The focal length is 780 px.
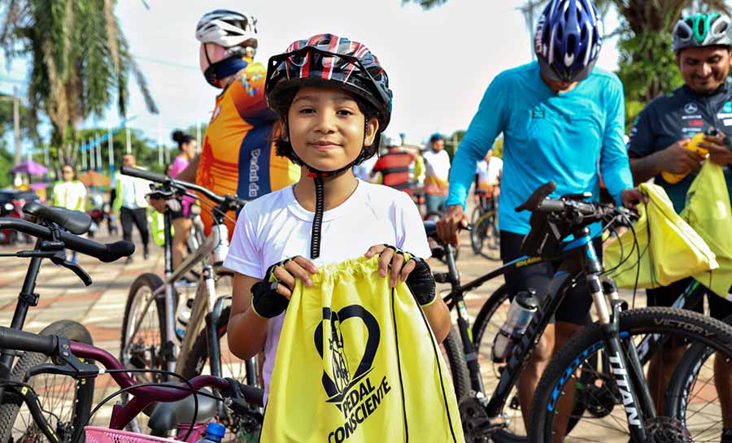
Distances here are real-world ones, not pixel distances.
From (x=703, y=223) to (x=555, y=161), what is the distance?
70 centimetres

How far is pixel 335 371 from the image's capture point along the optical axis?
5.09 ft

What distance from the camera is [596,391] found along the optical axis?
10.1 ft

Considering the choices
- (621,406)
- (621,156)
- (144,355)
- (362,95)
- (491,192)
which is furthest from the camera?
(491,192)

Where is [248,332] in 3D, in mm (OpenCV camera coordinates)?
(-272, 256, 1799)

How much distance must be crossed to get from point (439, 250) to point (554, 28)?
1161 millimetres

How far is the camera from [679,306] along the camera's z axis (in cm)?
351

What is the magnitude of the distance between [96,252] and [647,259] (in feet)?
7.13

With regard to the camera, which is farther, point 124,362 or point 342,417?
point 124,362

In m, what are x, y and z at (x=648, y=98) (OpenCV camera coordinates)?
(5.23, -2.27, 14.35)

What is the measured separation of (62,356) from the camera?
1.88 metres

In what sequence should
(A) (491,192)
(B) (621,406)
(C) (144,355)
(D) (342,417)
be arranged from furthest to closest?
(A) (491,192)
(C) (144,355)
(B) (621,406)
(D) (342,417)

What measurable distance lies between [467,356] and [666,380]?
37.3 inches

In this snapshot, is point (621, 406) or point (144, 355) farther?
point (144, 355)

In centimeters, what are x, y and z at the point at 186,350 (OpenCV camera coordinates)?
(-78, 57, 339)

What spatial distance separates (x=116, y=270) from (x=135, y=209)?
1.18m

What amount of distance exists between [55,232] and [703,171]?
262cm

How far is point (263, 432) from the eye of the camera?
60.7 inches

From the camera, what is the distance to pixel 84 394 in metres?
2.64

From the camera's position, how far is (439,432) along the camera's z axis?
1.54 meters

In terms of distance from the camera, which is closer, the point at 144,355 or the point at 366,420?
the point at 366,420

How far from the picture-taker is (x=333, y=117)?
1825 millimetres

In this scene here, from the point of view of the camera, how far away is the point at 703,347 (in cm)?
269
